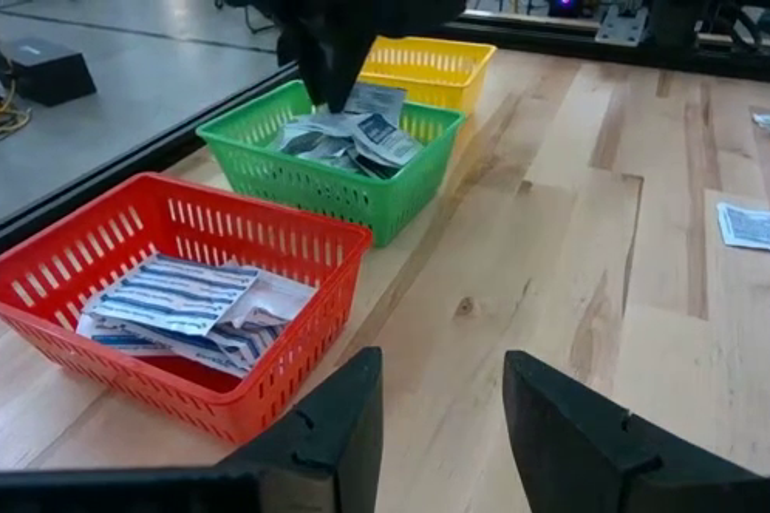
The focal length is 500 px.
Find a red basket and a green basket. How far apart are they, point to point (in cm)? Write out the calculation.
Red basket: pixel (178, 218), depth ≈ 29.2 cm
Green basket: pixel (378, 203), depth ≈ 30.5 cm
Offset across the image ≈ 11.7 cm
Depth offset = 30.5 - 29.2 = 1.3 cm
Distance = √(offset across the image² + depth offset²) = √(11.7² + 1.3²) = 11.8 cm
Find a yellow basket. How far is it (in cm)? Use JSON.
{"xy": [436, 68], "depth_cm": 49.5}
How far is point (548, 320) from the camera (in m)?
0.28
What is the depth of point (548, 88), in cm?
54.5
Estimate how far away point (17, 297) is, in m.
0.24
